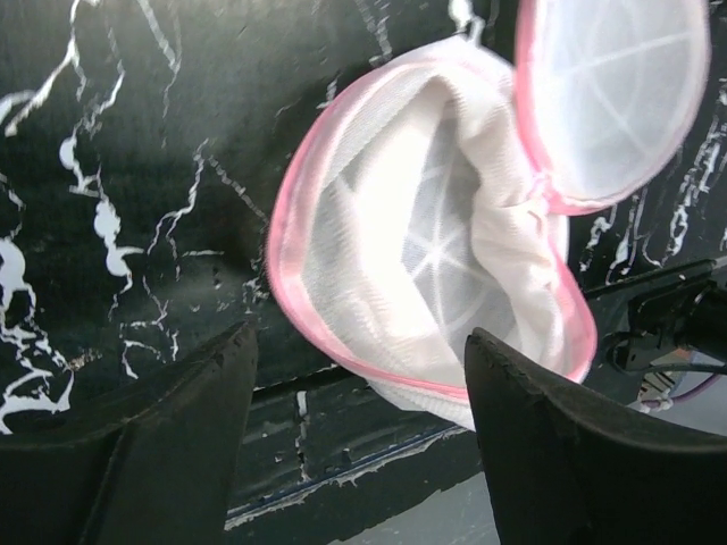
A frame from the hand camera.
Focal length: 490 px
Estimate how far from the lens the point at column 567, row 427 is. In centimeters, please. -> I'd estimate 7.5 centimeters.
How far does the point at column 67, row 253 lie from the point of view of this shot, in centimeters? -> I'd estimate 17.6 centimeters.
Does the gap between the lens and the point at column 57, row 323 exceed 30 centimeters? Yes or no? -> no
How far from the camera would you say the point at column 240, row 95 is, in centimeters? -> The camera is 19.0 centimeters from the point at column 240, row 95.
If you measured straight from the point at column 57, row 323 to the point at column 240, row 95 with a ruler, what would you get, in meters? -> About 0.110 meters, straight-line.
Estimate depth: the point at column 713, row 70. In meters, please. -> Close to 0.355 meters.
